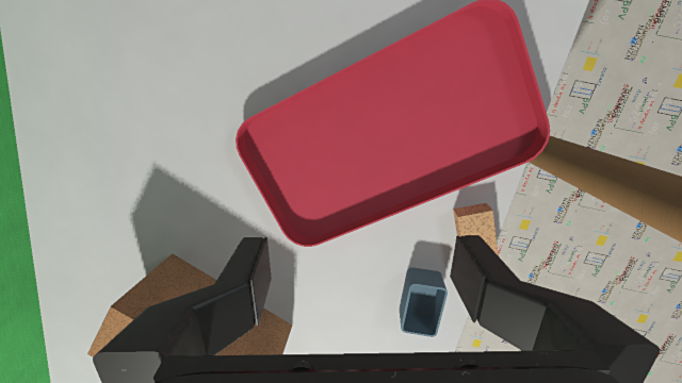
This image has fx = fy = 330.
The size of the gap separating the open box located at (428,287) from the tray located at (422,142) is 9.5 centimetres.
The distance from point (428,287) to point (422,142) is 19.1 centimetres.
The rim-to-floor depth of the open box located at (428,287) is 3.8 centimetres.
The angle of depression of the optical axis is 71 degrees.
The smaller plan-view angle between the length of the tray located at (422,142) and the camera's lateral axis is 26 degrees.
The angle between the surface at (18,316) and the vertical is 0 degrees.
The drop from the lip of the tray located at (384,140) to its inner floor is 2.5 centimetres.
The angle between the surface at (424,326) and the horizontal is 90 degrees.
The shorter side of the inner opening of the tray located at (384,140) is 18.2 centimetres.
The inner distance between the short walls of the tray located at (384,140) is 34.2 centimetres.
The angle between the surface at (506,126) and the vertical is 90 degrees.
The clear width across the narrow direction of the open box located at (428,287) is 4.5 centimetres.
